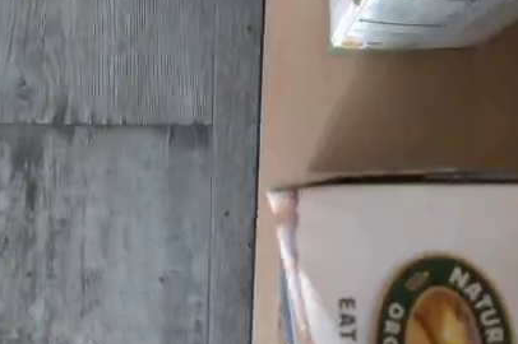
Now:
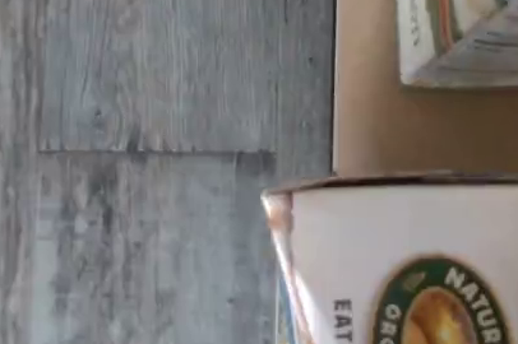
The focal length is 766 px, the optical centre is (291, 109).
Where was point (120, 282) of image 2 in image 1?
[43, 260]
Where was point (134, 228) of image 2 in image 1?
[59, 204]
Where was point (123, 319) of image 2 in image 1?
[46, 299]
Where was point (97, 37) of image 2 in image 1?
[23, 3]
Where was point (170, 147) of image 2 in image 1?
[99, 119]
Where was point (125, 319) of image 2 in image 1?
[48, 299]
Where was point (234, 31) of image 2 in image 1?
out of view
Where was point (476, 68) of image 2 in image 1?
[400, 21]
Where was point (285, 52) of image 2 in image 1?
[222, 21]
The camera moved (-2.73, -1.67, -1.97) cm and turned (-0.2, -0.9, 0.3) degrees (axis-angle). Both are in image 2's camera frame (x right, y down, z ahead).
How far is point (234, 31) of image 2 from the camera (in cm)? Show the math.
Same point in image 1: out of view, so can't triangulate
Estimated depth ≈ 44.0 cm
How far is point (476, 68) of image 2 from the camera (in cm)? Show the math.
Same point in image 1: (400, 21)
Lens distortion: small
With the camera's turn undone = (400, 21) rotated by (0.2, 0.9, -0.3) degrees = (412, 17)
Parallax in x = 412 − 476 = -64 px
Pixels from centre = 412 − 291 = 121 px
Depth = (focal length × move right − pixels from centre × move ahead) ÷ parallax = (766 × (-2.73) − 121 × (-1.97)) ÷ (-64) = (-2091.18 − (-238.37)) ÷ (-64) = -1852.81 ÷ (-64) = 29.0 cm
